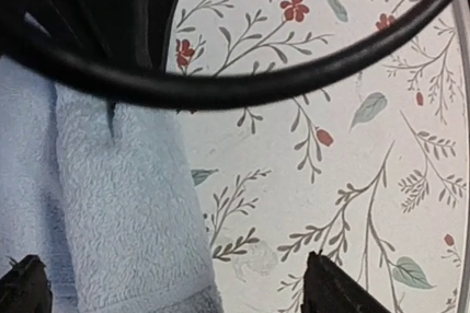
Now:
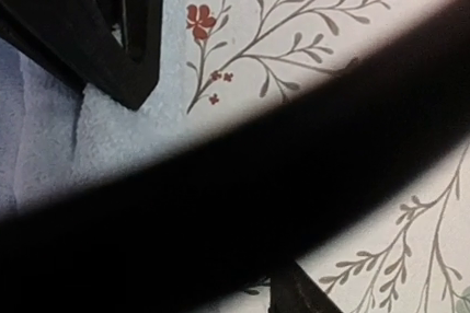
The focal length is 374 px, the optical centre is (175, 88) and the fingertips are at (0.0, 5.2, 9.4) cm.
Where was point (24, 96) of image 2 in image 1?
[49, 103]
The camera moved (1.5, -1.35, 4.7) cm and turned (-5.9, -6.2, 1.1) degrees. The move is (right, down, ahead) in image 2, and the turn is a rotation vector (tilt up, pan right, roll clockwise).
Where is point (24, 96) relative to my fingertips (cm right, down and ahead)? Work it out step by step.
Match in image 1: (49, 103)
Lens distortion: small
Without the rotation = (49, 103) rotated by (5.9, 6.2, -1.1) degrees = (93, 67)
Shift in x = 93 - 24 = 69 px
Pixels from centre = 93 - 175 = -82 px
Depth = (focal length × move right - pixels from centre × move ahead) / shift = (374 × 1.5 - (-82) × 4.7) / 69 = (561 - (-385.4)) / 69 = 946.4 / 69 = 13.7 cm
Right of the camera ≈ -5.8 cm
Down from the camera ≈ 0.3 cm
Offset = (right, down, depth) - fingertips = (-5.8, 0.3, 13.7) - (0.0, 5.2, 9.4) = (-5.8, -4.9, 4.3) cm
Between the fingers? no
